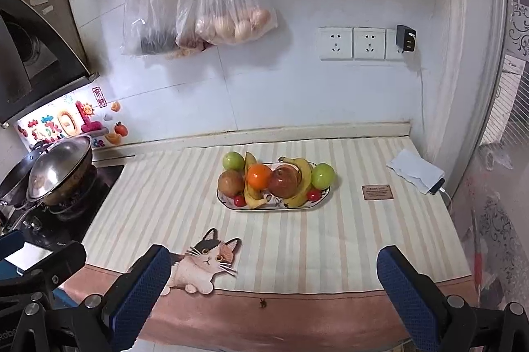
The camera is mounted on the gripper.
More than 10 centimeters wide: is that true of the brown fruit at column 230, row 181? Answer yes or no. No.
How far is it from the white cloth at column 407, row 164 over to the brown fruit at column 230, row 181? Approximately 46.8 centimeters.
